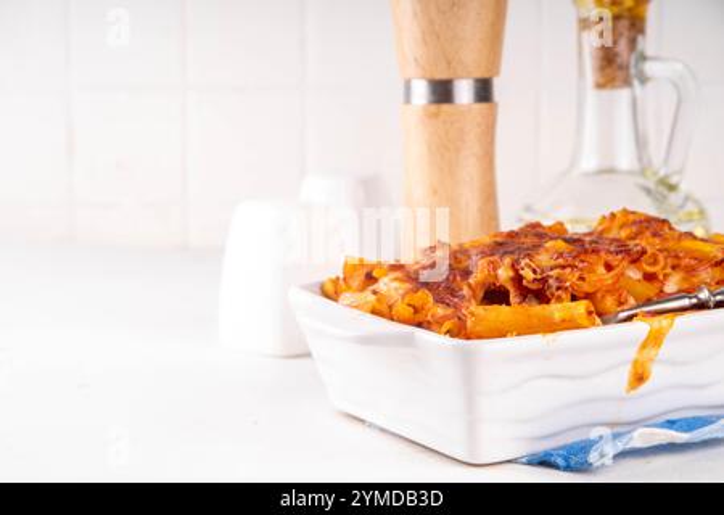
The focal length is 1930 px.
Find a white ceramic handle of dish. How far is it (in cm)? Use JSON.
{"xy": [364, 335], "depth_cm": 88.5}
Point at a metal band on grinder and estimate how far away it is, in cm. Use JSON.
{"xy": [448, 90], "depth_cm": 111.6}
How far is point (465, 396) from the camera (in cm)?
85.8
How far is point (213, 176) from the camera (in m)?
1.490
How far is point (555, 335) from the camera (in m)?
0.858
